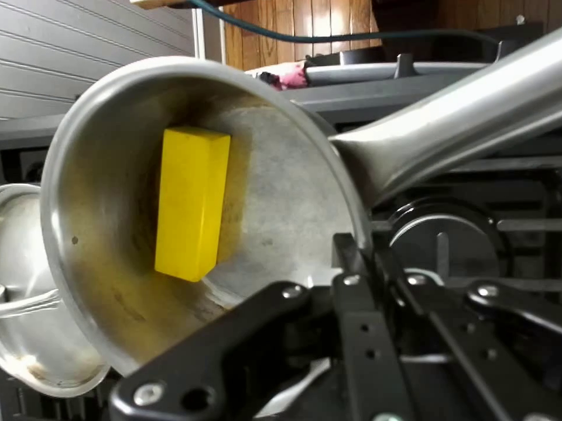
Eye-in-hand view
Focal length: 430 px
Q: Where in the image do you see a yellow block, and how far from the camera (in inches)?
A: <189, 204>, 8.6 inches
